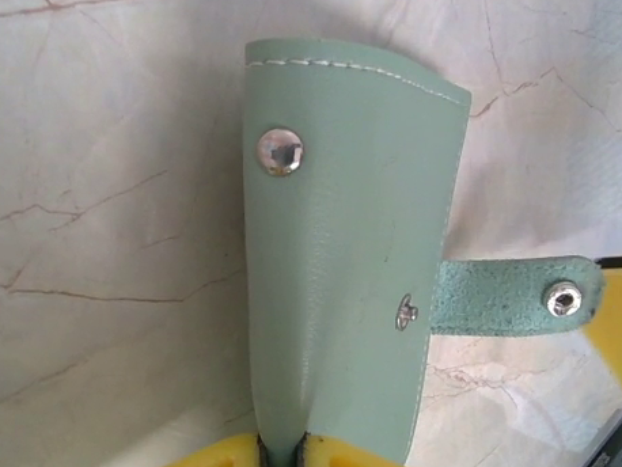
The spot at [6, 249] appears at a camera distance of 7 centimetres.
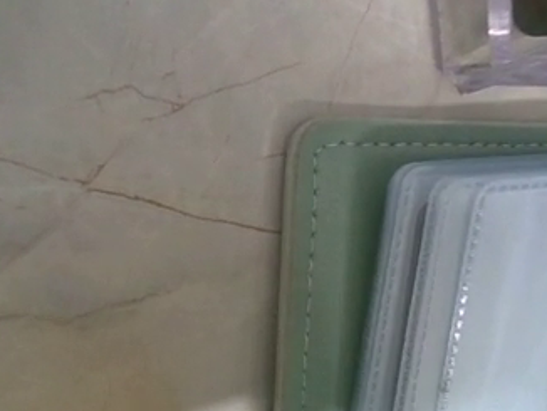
The spot at [44, 10] appears at a camera distance of 7 centimetres.
